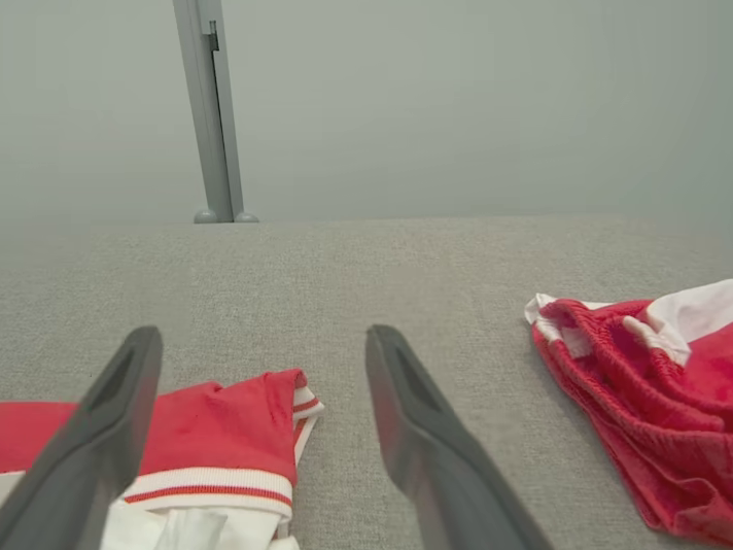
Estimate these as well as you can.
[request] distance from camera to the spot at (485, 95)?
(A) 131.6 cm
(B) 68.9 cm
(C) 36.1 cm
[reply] B
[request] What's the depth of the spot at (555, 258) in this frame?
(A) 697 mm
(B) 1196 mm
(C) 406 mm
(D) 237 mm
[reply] C
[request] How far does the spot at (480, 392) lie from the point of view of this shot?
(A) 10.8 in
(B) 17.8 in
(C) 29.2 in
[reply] A
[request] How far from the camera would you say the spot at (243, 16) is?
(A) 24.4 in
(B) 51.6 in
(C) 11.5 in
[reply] A
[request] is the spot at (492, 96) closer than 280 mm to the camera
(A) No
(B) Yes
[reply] A
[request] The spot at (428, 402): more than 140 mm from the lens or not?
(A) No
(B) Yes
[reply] A
